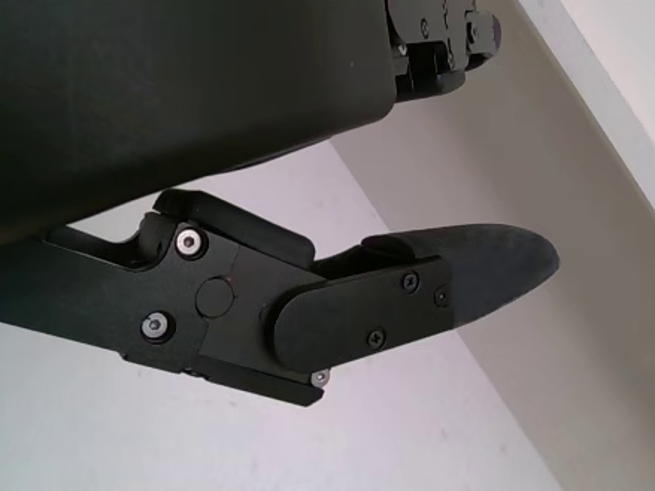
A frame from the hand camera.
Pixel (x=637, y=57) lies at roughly 0.693 metres from the camera.
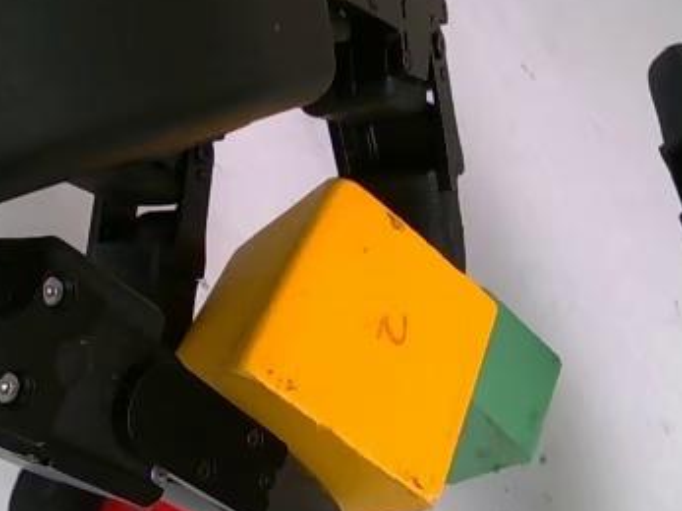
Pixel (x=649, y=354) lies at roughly 0.403 metres from the camera.
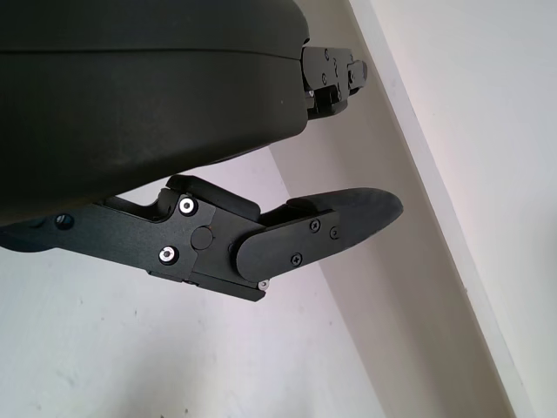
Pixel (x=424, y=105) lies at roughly 0.728 metres from the camera.
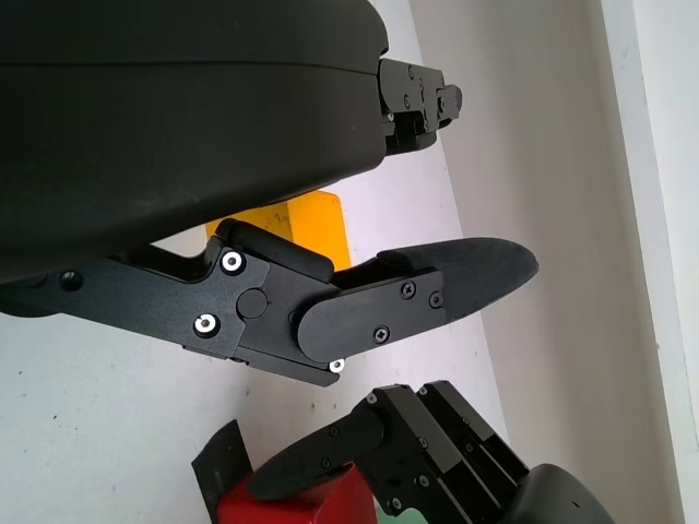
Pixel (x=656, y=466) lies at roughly 0.806 metres from the camera.
